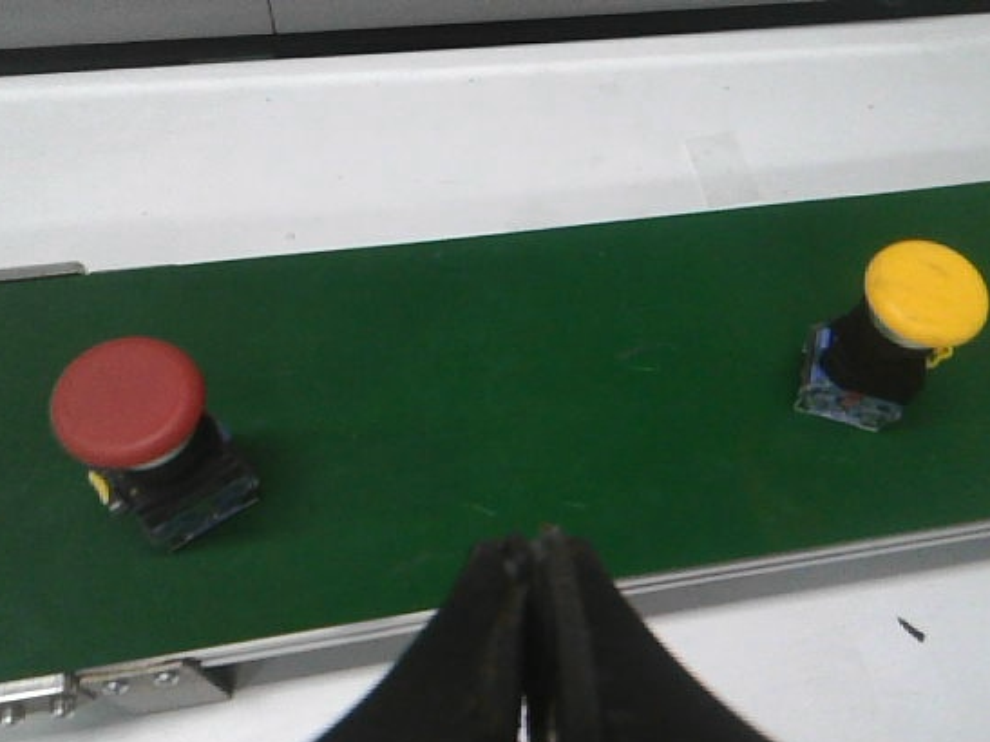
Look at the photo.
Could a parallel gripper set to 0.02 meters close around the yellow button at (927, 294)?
No.
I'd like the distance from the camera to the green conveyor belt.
Around 0.322 meters.
